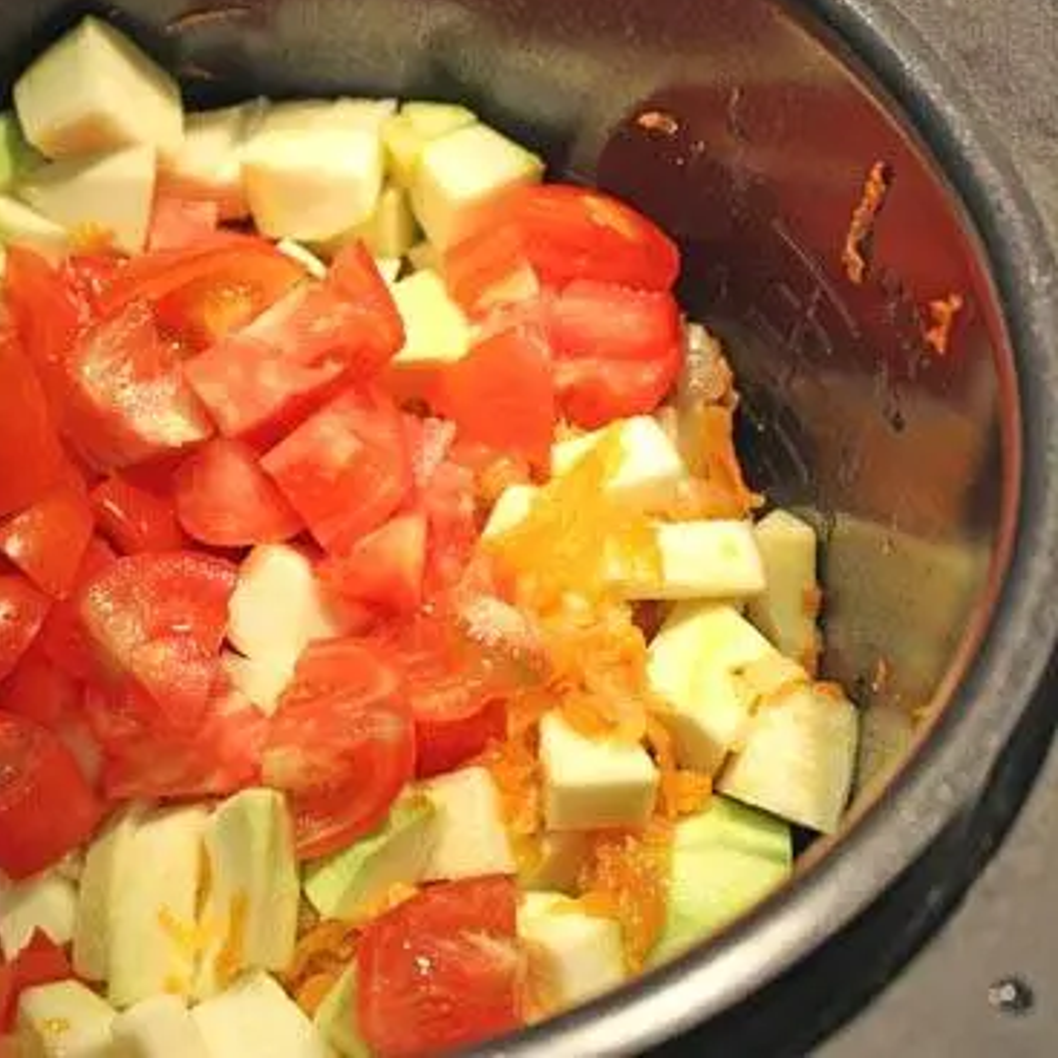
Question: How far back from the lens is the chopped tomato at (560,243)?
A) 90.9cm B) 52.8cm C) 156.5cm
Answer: B)

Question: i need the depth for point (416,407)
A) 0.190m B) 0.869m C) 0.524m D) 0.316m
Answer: C)

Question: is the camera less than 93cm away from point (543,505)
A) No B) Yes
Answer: B)

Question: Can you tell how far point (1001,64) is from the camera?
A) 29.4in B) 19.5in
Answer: B)

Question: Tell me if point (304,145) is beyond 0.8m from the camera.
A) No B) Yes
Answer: A)

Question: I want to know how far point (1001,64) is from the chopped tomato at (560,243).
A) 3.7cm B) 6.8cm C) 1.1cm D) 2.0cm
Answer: B)

